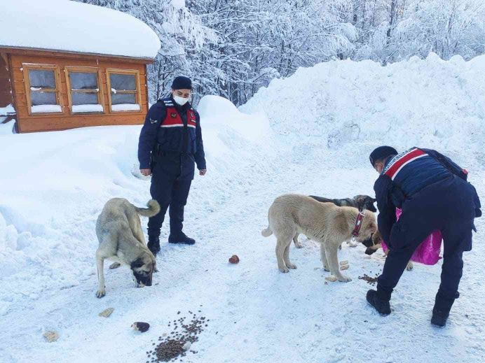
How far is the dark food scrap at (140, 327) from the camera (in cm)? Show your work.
Edges: (131, 326), (149, 327)
Real size ≈ 19.5 cm
Apparent size = sqrt((149 - 131)^2 + (327 - 326)^2) = 18 px
Focal length ≈ 350 px
Depth = focal length * real size / apparent size = 350 * 19.5 / 18 = 379.2 cm
